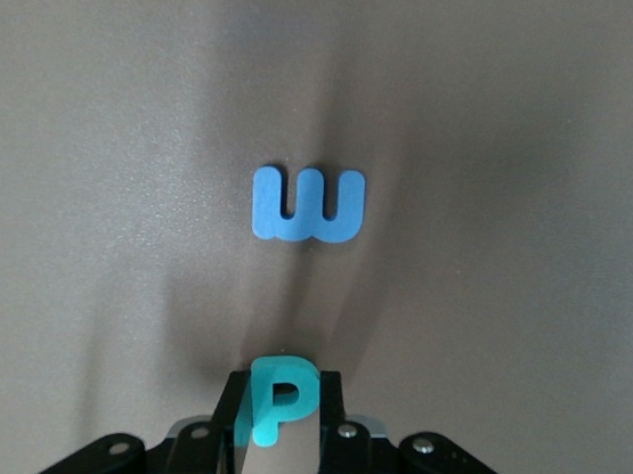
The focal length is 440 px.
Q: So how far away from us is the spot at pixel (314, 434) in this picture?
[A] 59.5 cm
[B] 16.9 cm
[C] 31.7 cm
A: [B] 16.9 cm
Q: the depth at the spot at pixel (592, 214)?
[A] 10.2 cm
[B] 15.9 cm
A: [B] 15.9 cm
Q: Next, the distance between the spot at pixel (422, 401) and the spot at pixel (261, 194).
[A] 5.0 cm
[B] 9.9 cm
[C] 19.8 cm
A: [B] 9.9 cm
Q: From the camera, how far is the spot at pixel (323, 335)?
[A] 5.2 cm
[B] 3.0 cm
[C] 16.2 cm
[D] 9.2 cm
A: [C] 16.2 cm
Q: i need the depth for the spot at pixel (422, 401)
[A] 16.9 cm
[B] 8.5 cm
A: [A] 16.9 cm
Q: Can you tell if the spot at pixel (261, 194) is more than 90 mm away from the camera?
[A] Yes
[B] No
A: [A] Yes
